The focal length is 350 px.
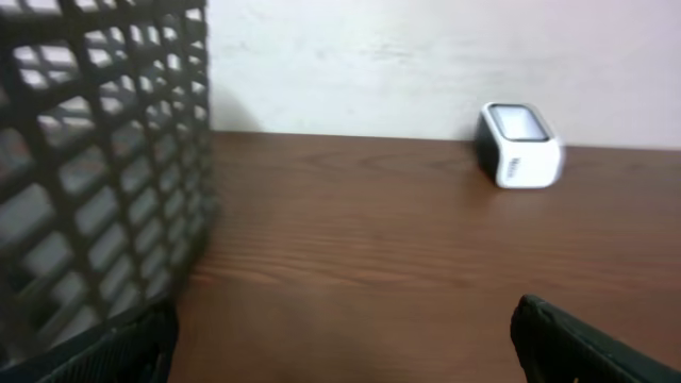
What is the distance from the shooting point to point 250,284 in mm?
321

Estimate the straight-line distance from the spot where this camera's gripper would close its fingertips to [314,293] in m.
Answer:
0.229

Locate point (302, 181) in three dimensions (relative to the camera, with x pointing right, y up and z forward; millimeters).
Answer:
(-57, 15, 482)

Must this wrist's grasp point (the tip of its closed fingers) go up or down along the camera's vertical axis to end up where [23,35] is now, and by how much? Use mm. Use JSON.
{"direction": "up", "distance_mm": 90}

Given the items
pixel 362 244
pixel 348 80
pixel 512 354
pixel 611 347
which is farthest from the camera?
pixel 348 80

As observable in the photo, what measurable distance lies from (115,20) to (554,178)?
0.564 metres

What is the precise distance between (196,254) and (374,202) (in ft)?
0.716

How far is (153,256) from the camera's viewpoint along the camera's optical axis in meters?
0.238

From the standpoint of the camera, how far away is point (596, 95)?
0.587 m

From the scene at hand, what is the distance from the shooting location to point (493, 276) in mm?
342

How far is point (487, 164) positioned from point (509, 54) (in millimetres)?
192

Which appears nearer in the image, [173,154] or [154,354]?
[154,354]

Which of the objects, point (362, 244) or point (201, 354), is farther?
point (362, 244)

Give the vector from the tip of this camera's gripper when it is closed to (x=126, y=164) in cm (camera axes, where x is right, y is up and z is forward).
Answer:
(-12.3, 5.0, 10.0)

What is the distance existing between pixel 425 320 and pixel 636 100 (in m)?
0.593

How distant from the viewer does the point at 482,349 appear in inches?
10.74

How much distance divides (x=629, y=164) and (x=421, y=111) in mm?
363

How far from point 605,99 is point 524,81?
153mm

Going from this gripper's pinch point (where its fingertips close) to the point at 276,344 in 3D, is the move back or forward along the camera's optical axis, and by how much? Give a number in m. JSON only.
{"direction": "forward", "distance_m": 0.174}

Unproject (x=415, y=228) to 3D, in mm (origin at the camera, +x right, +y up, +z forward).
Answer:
(84, -42, 404)

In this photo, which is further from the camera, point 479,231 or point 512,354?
point 479,231

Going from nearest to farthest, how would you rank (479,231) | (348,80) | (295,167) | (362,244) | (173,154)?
(173,154), (362,244), (479,231), (295,167), (348,80)

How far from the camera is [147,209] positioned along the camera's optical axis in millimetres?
223

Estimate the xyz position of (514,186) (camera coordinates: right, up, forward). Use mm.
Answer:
(241, 8, 487)

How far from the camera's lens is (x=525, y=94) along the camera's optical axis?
0.586m

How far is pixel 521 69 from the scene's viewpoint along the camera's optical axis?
56.5 cm

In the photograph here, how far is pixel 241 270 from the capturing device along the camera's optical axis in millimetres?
335
